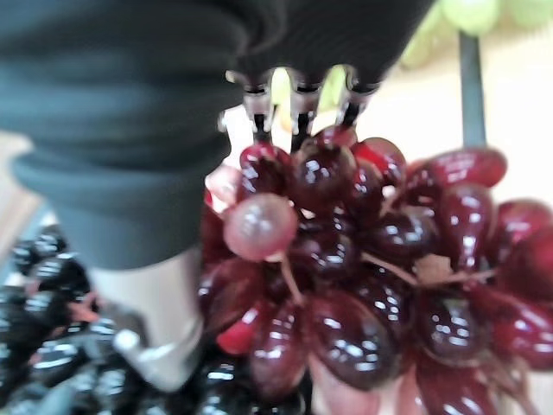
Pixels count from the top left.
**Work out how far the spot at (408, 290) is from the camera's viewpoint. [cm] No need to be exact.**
9 centimetres

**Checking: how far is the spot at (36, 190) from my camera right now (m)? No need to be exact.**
0.05 metres

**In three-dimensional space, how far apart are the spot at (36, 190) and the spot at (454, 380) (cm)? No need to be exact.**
11 centimetres

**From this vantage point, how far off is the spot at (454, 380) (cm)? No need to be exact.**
8 centimetres

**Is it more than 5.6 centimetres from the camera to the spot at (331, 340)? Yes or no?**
yes

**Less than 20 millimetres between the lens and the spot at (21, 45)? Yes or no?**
no

